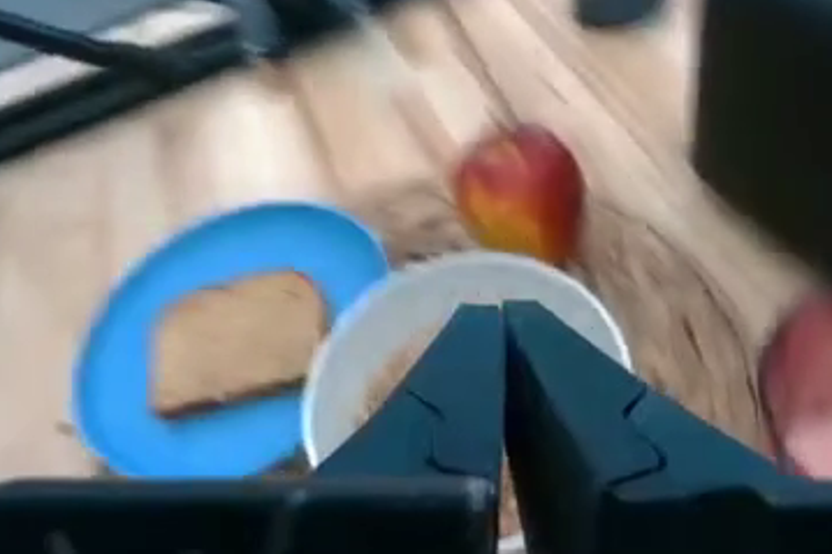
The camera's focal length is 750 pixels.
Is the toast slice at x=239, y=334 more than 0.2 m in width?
no
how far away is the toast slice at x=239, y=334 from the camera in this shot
around 0.455 m
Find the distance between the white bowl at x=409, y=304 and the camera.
around 0.388 m
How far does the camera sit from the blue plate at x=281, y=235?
around 0.507 m
